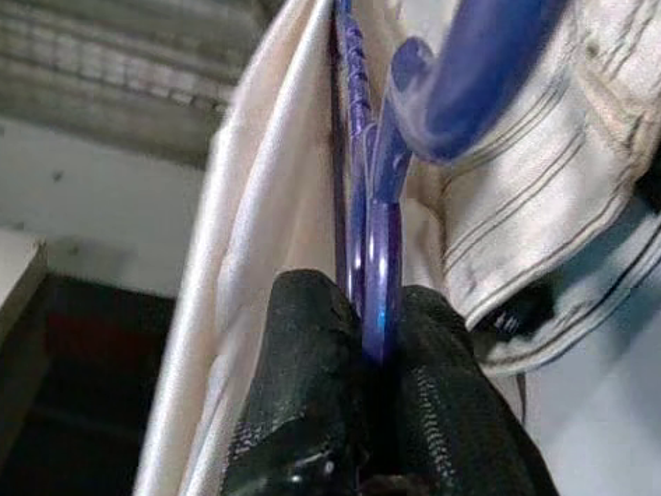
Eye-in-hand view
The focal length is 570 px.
far object the spot at [410, 315] vs the spot at [533, 243]: spot at [533, 243]
closer one (the spot at [622, 479], the spot at [568, 354]): spot at [622, 479]
nearer the camera, the spot at [524, 456] or the spot at [660, 301]: spot at [524, 456]
the spot at [635, 179] distance from lens (inches): 5.1
spatial distance the spot at [524, 456] to the spot at [660, 301] (inches): 3.6
